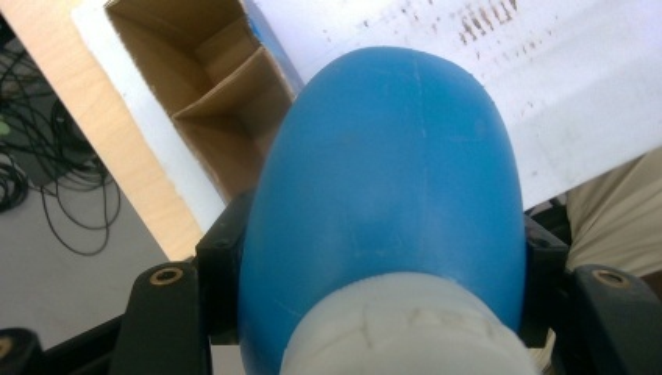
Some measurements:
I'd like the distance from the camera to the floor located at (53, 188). 1265 mm
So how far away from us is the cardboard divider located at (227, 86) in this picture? 287 mm
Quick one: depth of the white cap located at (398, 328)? 48 mm
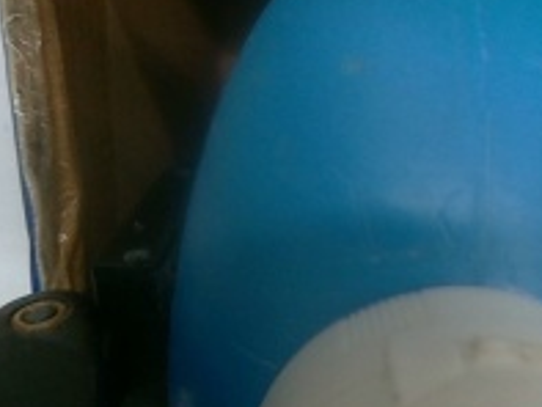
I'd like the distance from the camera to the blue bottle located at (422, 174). 67 mm
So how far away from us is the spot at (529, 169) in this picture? 67 mm
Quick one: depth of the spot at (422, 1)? 72 mm
